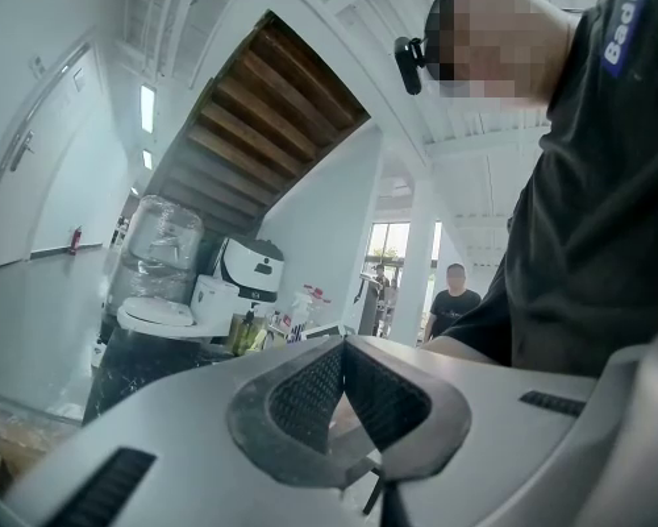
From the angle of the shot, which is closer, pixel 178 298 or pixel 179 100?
pixel 178 298

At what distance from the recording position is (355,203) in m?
1.597

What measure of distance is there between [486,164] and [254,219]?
9.892ft

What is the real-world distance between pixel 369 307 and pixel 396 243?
2.112 metres

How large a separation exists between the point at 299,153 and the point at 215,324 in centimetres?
176.0

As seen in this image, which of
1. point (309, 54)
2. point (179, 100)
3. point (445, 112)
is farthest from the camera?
point (179, 100)

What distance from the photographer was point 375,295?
213.9 cm

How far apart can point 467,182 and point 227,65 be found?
296.4 centimetres

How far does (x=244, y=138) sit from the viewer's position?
62.57 inches

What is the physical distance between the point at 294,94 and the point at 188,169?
1.376m

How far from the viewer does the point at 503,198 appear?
2157mm

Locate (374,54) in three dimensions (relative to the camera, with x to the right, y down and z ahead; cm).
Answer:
(32.0, -152.5, 96.5)

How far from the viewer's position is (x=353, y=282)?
148.1 centimetres

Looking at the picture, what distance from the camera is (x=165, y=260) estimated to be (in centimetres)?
116.7

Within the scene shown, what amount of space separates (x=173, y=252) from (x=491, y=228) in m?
4.200

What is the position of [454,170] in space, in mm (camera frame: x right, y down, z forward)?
(1581, -1131, 2040)

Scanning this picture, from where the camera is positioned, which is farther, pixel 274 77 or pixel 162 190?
pixel 162 190

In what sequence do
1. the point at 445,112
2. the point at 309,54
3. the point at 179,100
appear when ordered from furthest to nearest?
the point at 179,100 > the point at 445,112 > the point at 309,54

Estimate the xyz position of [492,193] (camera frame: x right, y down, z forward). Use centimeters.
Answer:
(229.5, -92.2, 215.3)

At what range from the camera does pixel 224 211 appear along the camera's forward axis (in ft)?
7.598

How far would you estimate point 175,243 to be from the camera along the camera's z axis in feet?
3.982

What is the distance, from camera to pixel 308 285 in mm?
1717

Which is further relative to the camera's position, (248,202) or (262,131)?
(248,202)
